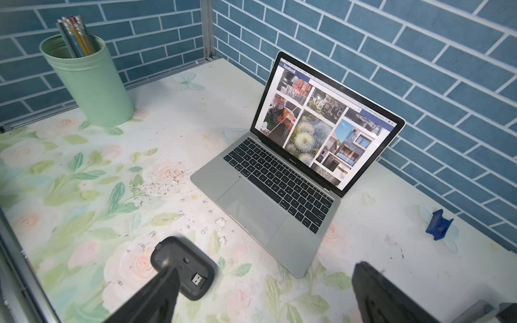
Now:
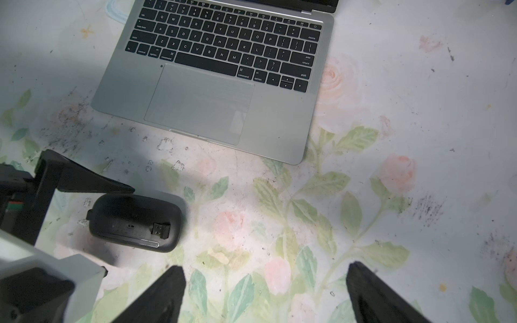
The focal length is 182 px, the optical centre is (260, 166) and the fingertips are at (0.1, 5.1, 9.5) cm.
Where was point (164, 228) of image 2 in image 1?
[201, 280]
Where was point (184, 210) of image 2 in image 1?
[215, 274]
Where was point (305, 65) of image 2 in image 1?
[319, 217]
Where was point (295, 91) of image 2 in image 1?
[310, 229]
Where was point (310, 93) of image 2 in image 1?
[318, 235]
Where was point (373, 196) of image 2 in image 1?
out of view
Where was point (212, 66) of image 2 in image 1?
[267, 191]
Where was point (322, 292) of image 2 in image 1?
out of view
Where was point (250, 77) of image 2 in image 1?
[286, 209]
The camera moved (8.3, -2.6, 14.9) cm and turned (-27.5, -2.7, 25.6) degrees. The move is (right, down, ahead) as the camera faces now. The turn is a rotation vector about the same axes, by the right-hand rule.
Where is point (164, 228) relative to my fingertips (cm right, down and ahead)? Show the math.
Match in image 1: (201, 280)
Lens distortion: small
With the camera's turn undone = (201, 280) rotated by (27.5, 2.7, -25.6) degrees = (247, 192)
Disparity in x = 247 - 164 = 83 px
Pixels from centre = 247 - 260 = -13 px
Depth = (focal length * move right - pixels from centre * move ahead) / disparity = (182 * 8.3 - (-13) * 14.9) / 83 = (1510.6 - (-193.7)) / 83 = 1704.3 / 83 = 20.5 cm
Right of the camera: about -10.9 cm
Down from the camera: about 6.6 cm
From the fingertips = (right, down, depth) - fingertips = (-10.9, 6.6, 20.5) - (0.1, 5.1, 9.5) = (-11.0, 1.5, 11.0) cm
Would the fingertips close on that exact spot? no
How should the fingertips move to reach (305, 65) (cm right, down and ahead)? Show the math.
Match in image 1: (319, 217)
Lens distortion: small, but non-square pixels can throw off triangulation
Depth by eye: about 25.5 cm
Right of the camera: about 6.4 cm
Down from the camera: about -13.3 cm
From the fingertips = (right, down, depth) - fingertips = (6.4, -13.3, 25.5) - (0.1, 5.1, 9.5) = (6.3, -18.4, 16.0) cm
Would the fingertips close on that exact spot? no
